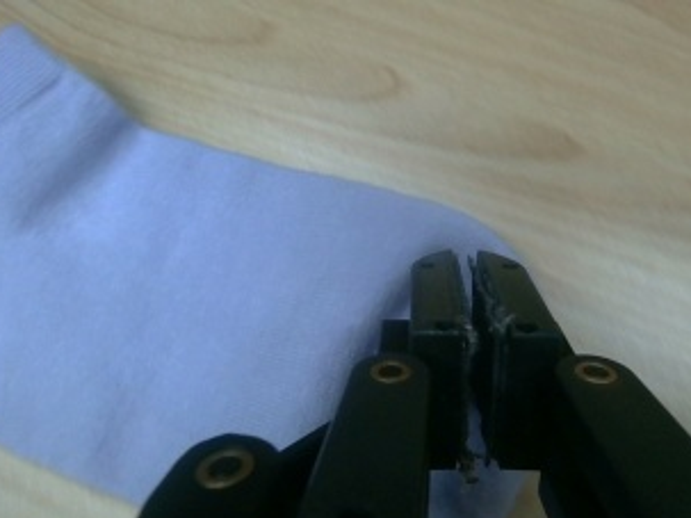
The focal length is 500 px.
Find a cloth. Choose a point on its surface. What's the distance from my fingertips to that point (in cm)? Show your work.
Where the fingertips would meet: pixel (453, 302), depth ≈ 11.2 cm
Cloth: pixel (172, 277), depth ≈ 9.9 cm
Ahead = object depth - fingertip depth = 9.9 - 11.2 = -1.3 cm
Right of the fingertips ≈ -5.7 cm
Down from the fingertips ≈ -0.6 cm
Total distance = √(ahead² + right² + down²) = √((-1.3)² + (-5.7)² + (-0.6)²) = 5.9 cm
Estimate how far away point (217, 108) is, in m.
0.134
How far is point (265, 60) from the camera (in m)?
0.139
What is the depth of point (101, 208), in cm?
10.8
